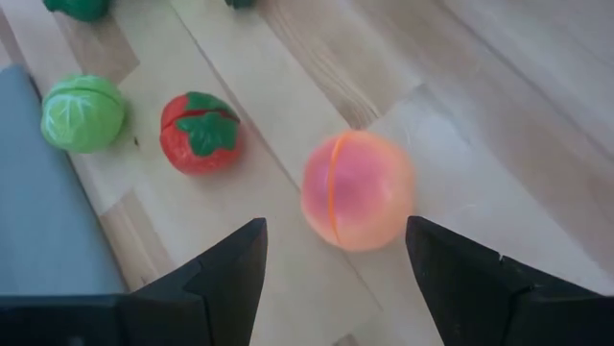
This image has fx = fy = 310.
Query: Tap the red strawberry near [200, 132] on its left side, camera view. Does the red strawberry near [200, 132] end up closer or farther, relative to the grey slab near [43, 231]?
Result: Farther.
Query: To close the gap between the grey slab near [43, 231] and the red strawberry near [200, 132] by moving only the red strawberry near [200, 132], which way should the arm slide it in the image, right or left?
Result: Left.
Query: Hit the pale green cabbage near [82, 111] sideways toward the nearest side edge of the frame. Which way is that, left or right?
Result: Left.
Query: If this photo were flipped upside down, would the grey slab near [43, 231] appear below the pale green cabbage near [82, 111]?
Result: No.
